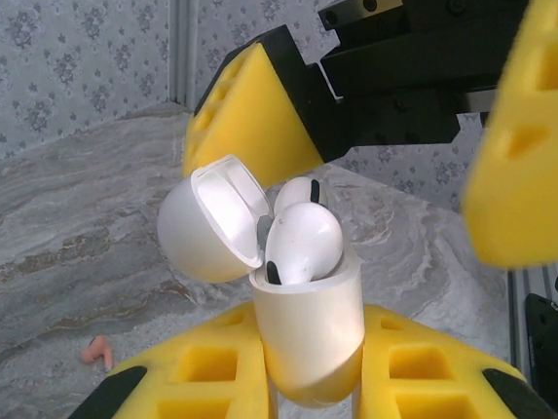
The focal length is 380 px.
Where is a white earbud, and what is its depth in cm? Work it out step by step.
Location: (306, 241)
Edge pixels: (301, 203), (306, 282)
Span in pixels = sqrt((306 - 301)**2 + (282 - 203)**2) = 79 px
True span ~ 1.5 cm
Distance from the camera = focal length * true span / span in pixels = 380 * 1.5 / 79 = 7.2 cm
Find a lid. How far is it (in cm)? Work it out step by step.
Location: (212, 211)
Edge pixels: (190, 175), (240, 276)
Span in pixels = sqrt((240 - 190)**2 + (276 - 175)**2) = 113 px
True span ~ 2.0 cm
Distance from the camera = focal length * true span / span in pixels = 380 * 2.0 / 113 = 6.7 cm
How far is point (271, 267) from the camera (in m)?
0.069
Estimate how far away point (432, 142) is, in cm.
15.3
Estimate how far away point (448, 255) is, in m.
0.552
